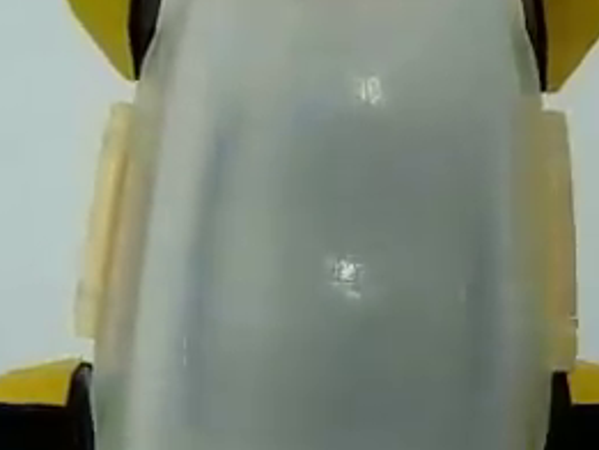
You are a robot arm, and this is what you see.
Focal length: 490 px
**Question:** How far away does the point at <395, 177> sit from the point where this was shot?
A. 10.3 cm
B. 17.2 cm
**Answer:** B

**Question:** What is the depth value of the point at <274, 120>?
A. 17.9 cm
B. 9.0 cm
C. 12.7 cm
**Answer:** A

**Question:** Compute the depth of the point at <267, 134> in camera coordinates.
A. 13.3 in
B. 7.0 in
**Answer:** B

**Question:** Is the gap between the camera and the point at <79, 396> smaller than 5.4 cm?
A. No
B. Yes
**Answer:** A

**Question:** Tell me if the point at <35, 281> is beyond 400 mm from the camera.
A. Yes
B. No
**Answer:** B

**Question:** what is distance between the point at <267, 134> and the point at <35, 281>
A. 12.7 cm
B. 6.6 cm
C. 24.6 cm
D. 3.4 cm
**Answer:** A

